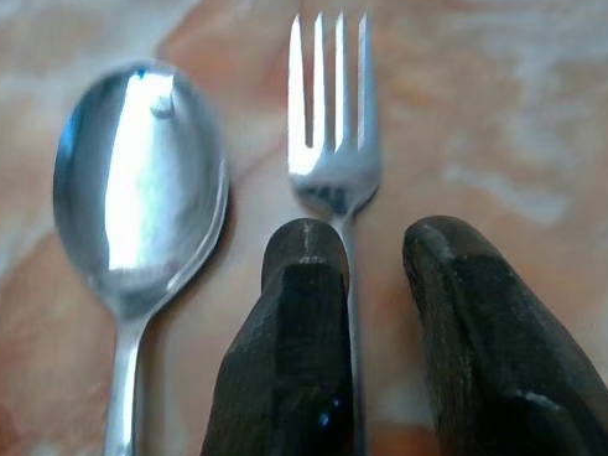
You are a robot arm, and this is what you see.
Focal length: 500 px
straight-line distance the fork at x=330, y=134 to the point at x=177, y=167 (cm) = 4.2
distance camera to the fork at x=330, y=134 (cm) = 13.3
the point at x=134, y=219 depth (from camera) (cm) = 11.0
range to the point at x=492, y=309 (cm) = 6.6
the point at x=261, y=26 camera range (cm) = 15.7
